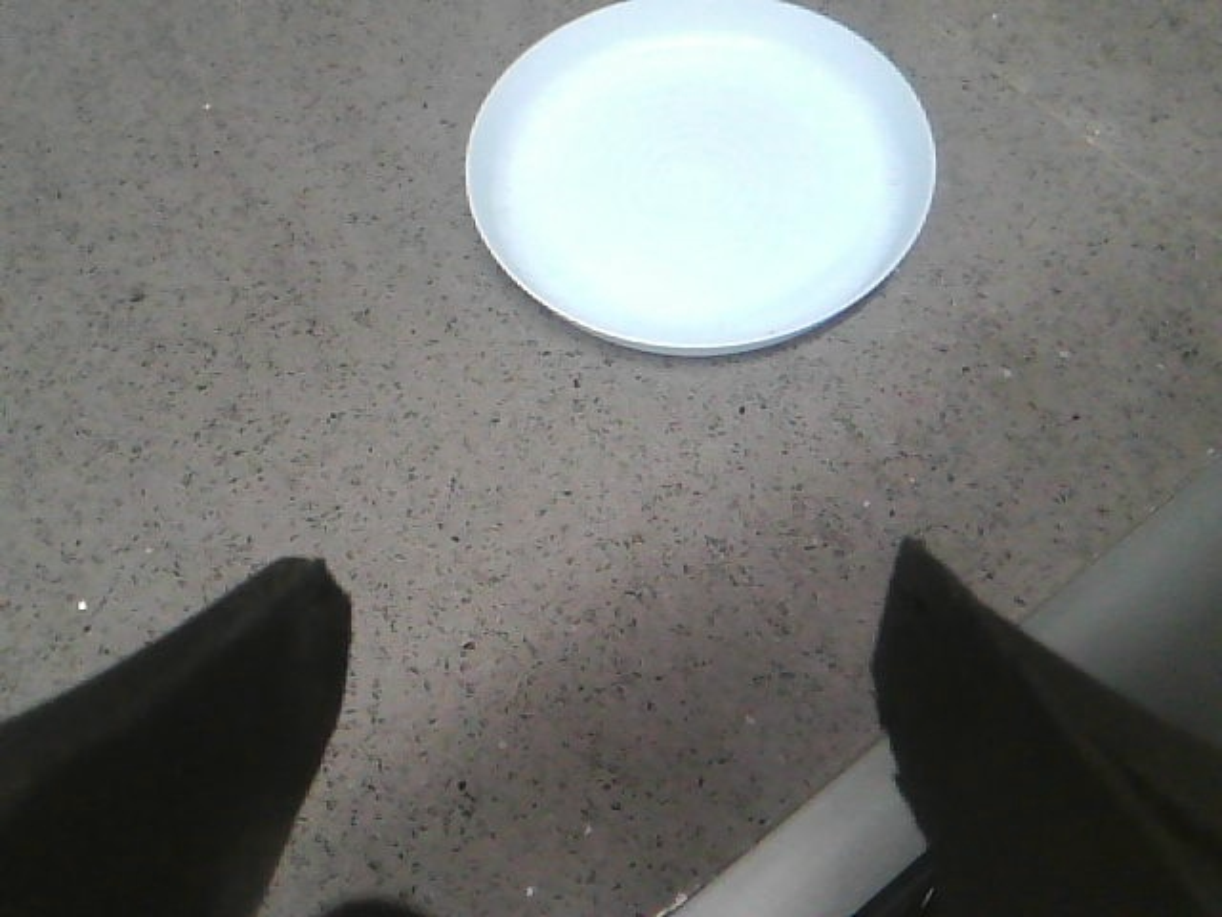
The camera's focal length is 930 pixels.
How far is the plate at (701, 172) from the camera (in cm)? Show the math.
Actual size: about 18.1 cm
Opposite edges: (466, 177), (934, 177)
Size in pixels = 934 - 466 = 468 px
Depth = focal length * actual size / size in pixels = 930 * 18.1 / 468 = 36.0 cm
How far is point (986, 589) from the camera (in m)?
0.301
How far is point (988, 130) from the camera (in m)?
0.392
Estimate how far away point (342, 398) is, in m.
0.349
